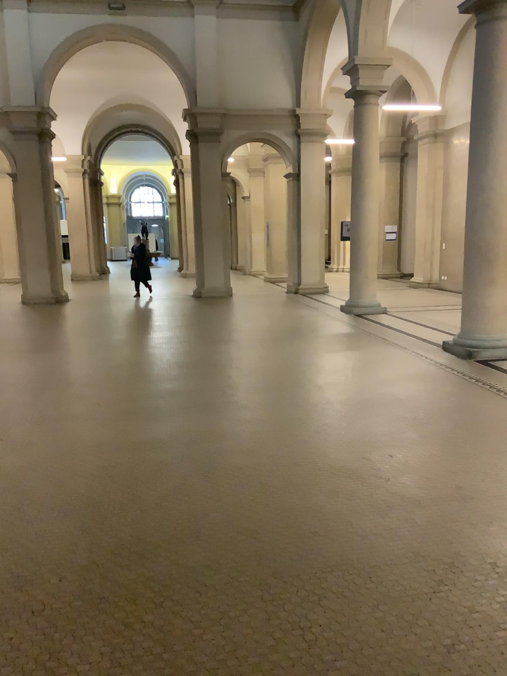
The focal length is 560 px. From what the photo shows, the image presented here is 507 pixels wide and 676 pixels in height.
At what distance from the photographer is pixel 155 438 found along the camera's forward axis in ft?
14.3

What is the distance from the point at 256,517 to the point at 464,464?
155cm

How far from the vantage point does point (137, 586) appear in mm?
2535

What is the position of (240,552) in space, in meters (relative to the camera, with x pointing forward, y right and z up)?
(2.79, -0.06, -1.10)

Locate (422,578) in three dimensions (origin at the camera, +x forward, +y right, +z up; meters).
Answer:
(2.55, 0.77, -1.12)

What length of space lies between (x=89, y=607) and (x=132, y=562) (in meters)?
0.35

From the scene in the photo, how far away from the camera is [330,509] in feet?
10.5

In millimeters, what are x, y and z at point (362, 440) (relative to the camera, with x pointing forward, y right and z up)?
(4215, 820, -828)

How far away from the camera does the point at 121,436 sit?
4414 millimetres

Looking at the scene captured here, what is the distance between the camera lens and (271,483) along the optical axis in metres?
3.55

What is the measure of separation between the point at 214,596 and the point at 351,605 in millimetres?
591

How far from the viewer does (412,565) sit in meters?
2.65

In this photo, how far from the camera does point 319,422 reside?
4617mm

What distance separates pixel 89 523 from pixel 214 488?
766mm

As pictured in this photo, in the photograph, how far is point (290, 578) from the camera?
257 cm

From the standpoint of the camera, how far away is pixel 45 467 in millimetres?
3861
